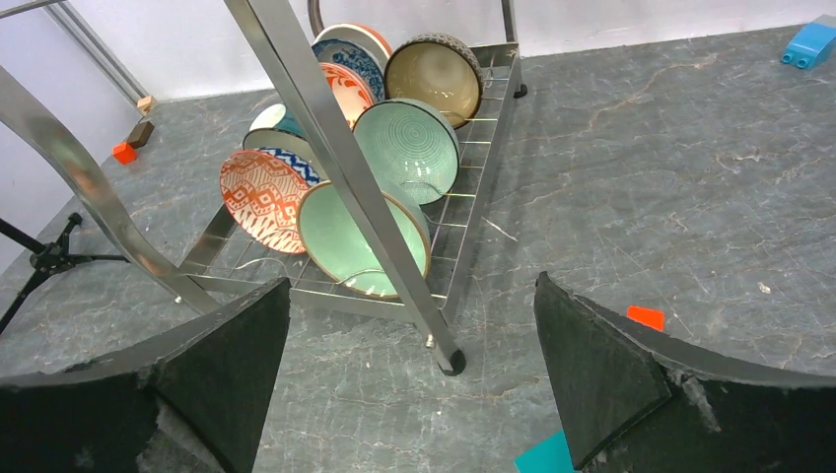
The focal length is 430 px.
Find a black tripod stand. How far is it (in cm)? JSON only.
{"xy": [53, 260], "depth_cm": 56.2}
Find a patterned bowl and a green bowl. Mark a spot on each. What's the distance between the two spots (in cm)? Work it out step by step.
Patterned bowl: at (404, 135), depth: about 42.4 cm
Green bowl: at (340, 253), depth: about 38.8 cm
Offset in the image plane: about 13.0 cm
Depth offset = 42.4 - 38.8 = 3.6 cm
Distance = sqrt(offset in the image plane^2 + depth offset^2) = sqrt(13.0^2 + 3.6^2) = 13.5 cm
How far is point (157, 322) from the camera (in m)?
0.489
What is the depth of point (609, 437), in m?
0.092
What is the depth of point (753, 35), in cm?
51.7
